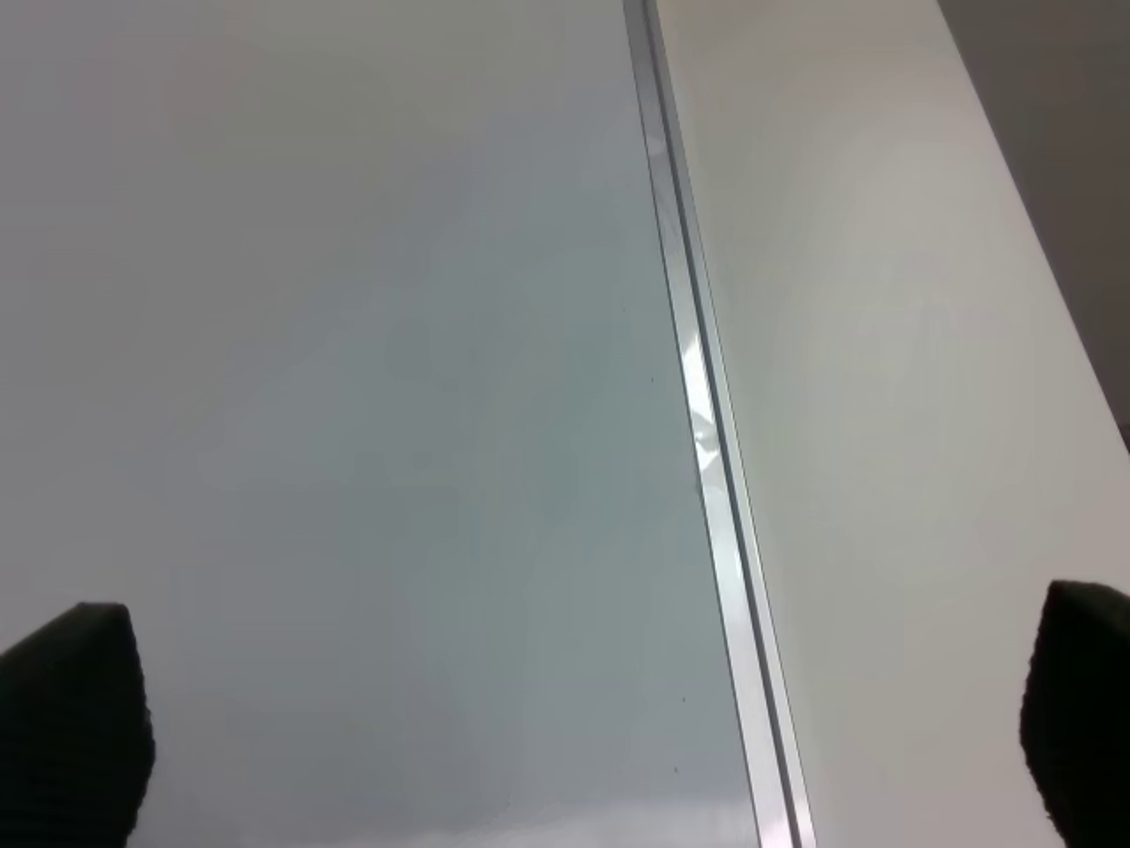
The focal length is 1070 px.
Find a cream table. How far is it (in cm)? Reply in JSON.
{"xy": [881, 354], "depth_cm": 46.4}
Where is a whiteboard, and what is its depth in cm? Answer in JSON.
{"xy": [354, 442], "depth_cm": 42.5}
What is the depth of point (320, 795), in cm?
34.3
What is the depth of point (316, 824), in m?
0.338
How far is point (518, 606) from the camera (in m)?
0.385
